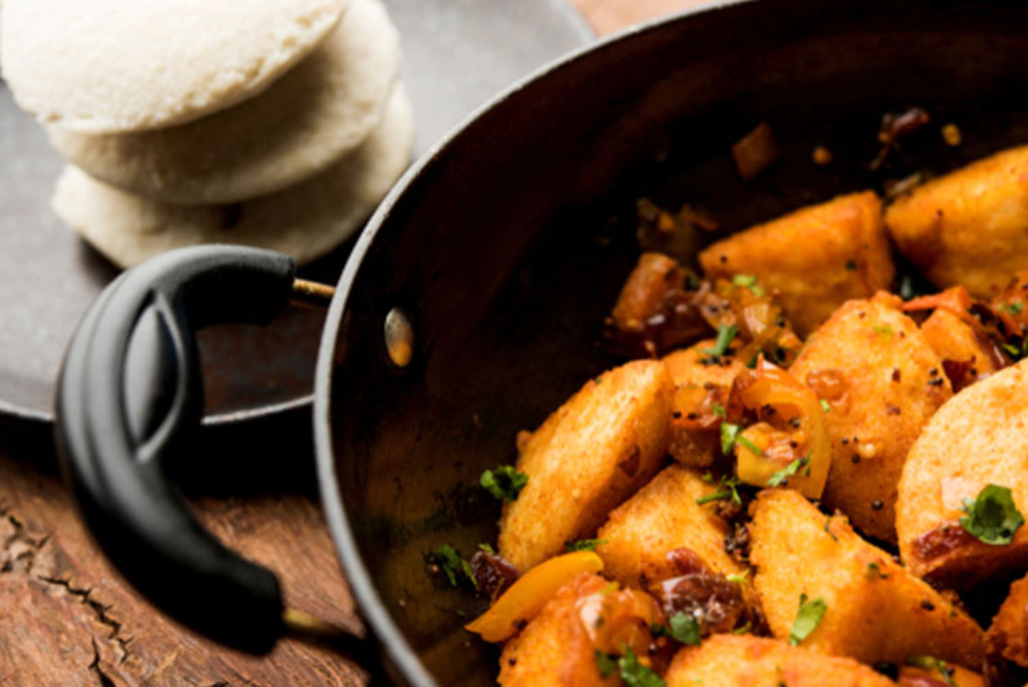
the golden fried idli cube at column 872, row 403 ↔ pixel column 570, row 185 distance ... 8.2 centimetres
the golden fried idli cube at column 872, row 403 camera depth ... 31.2 centimetres
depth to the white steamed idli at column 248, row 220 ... 42.3 centimetres
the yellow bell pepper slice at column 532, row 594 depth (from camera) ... 29.7 centimetres
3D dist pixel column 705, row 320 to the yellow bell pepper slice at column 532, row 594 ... 8.2 centimetres
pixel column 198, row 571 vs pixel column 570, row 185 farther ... Pixel column 570, row 185
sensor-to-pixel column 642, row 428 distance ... 30.8 centimetres
